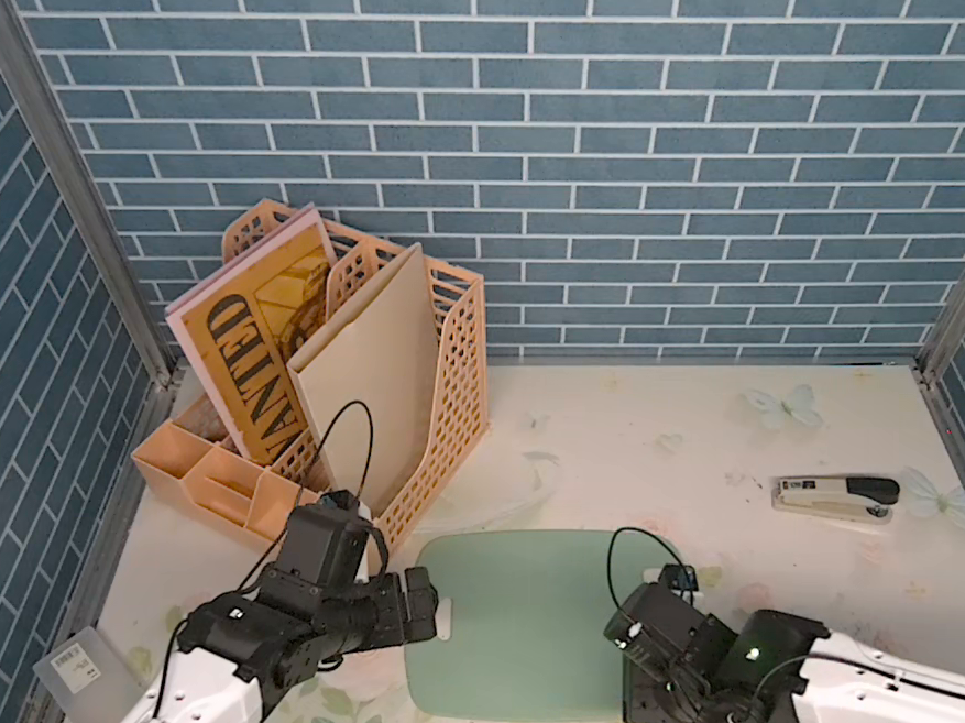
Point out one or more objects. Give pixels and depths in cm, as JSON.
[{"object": "yellow wanted poster book", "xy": [240, 325], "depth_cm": 92.4}, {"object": "clear plastic labelled box", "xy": [73, 677], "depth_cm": 88.6}, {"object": "peach plastic file organizer", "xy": [265, 218], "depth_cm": 104.8}]
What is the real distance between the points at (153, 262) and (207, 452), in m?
0.31
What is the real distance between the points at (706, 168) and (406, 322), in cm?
42.4
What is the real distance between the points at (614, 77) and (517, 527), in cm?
55.4
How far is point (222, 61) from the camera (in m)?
0.92
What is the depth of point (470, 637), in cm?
94.2
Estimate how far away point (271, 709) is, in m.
0.57
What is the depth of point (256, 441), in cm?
99.6
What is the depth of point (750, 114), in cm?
96.5
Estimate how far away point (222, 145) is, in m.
0.99
